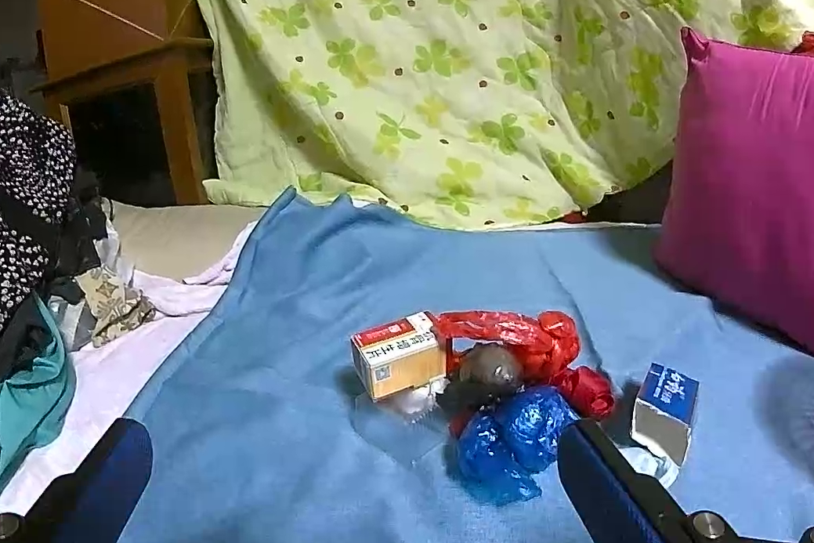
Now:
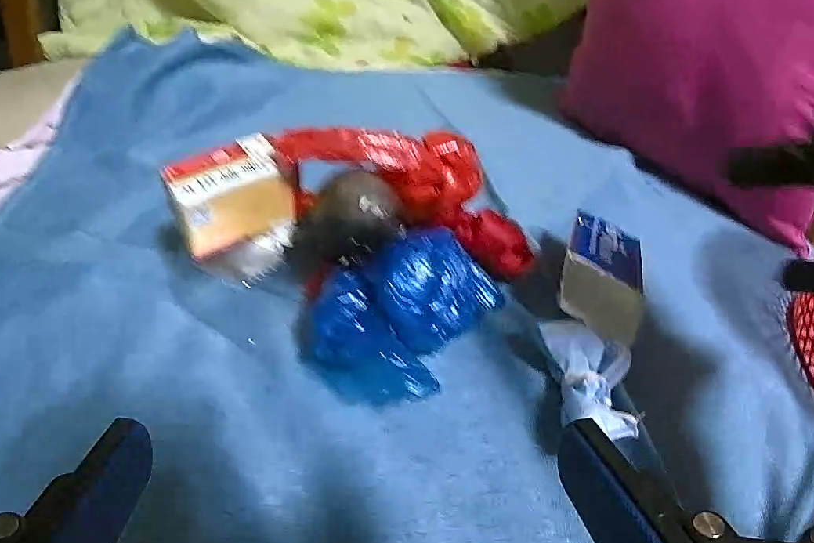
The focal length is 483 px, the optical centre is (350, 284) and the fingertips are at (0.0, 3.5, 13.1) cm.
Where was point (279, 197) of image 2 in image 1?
[437, 360]
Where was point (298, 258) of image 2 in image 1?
[448, 404]
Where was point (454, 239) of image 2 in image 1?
[557, 393]
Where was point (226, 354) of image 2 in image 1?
[394, 470]
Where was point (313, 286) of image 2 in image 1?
[459, 424]
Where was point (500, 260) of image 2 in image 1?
[590, 405]
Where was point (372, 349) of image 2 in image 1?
[498, 468]
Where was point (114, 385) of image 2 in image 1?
[309, 490]
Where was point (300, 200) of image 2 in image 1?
[450, 360]
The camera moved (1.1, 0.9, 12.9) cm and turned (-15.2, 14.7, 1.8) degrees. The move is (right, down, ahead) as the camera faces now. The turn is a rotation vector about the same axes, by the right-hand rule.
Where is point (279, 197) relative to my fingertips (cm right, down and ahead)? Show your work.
In image 1: (437, 360)
Lens distortion: too large to triangulate
Estimated depth ≈ 29.4 cm
Right of the camera = (x − centre x) × depth / focal length = (279 − 350) × 29.4 / 483 = -4.3 cm
Down from the camera = (y − centre y) × depth / focal length = (197 − 284) × 29.4 / 483 = -5.3 cm
From the fingertips = (right, down, depth) − fingertips = (-4.3, -5.3, 29.4) − (0.0, 3.5, 13.1) = (-4.3, -8.8, 16.3) cm
Between the fingers? no
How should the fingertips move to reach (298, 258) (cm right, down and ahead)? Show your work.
In image 1: (448, 404)
Lens distortion: too large to triangulate
Estimated depth ≈ 31.2 cm
Right of the camera = (x − centre x) × depth / focal length = (298 − 350) × 31.2 / 483 = -3.4 cm
Down from the camera = (y − centre y) × depth / focal length = (258 − 284) × 31.2 / 483 = -1.7 cm
From the fingertips = (right, down, depth) − fingertips = (-3.4, -1.7, 31.2) − (0.0, 3.5, 13.1) = (-3.4, -5.2, 18.1) cm
Between the fingers? no
